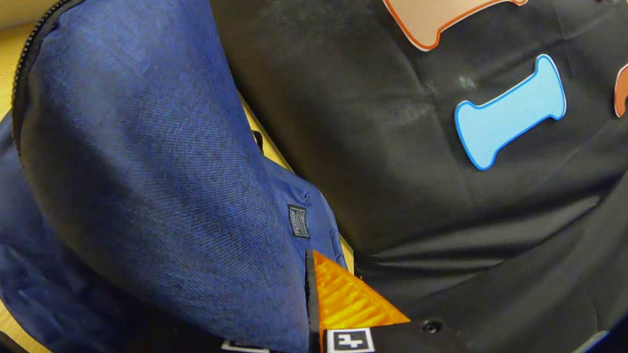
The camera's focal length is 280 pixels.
Query: Please tell me the depth of point (367,86) as seen from the camera. Measure in centimeters. A rough figure will do.
Result: 46 cm
Query: What is the distance between the camera and point (379,65) (centimeters)? A rough figure will do.
Result: 44 cm
Query: Please report the distance between the lens and point (426,199). Measure in centimeters. A rough figure will do.
Result: 57 cm
Query: Roughly how far is point (271,109) from point (367,86) in the actual scene (centimeters)? A rough figure will do.
Result: 19 cm
Query: Along the viewing direction, how far away is point (426,195) (centimeters)? A rough figure will do.
Result: 57 cm
Query: Is point (351,216) nearer the camera than point (271,109), or is it the reverse?
Result: point (271,109)
Query: please estimate depth for point (384,141)
Measure in centimeters. A rough figure will do.
Result: 51 cm
Query: Could you tell me how far apart point (351,216) and point (426,195) really are (centimeters)? A rough figure will do.
Result: 18 cm
